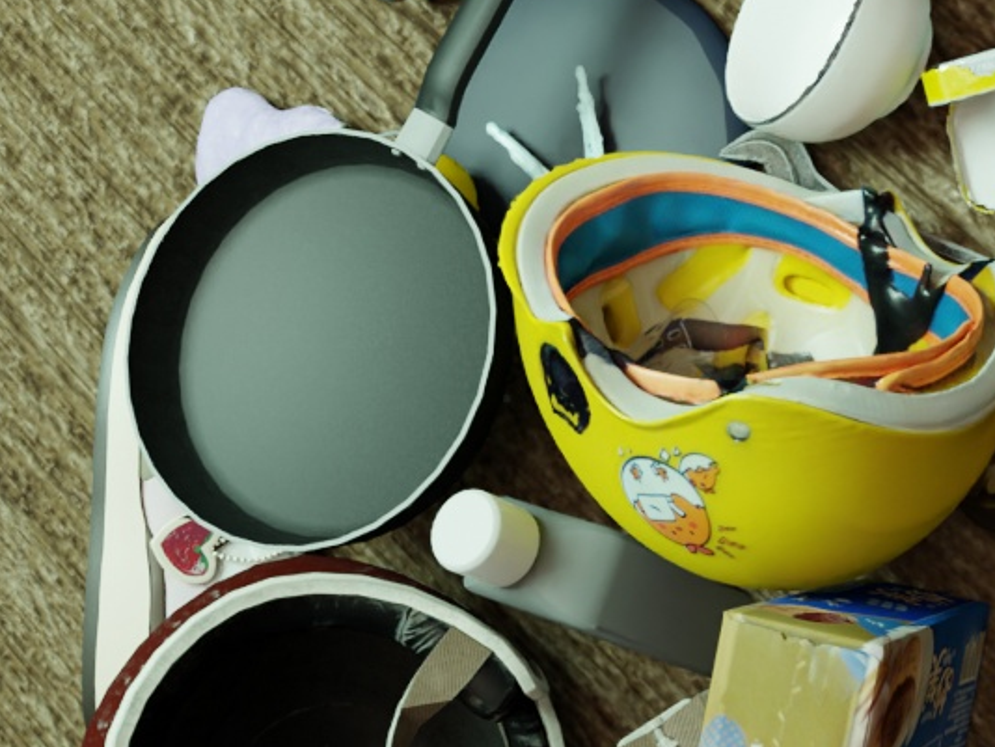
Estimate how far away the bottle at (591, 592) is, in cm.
78.8
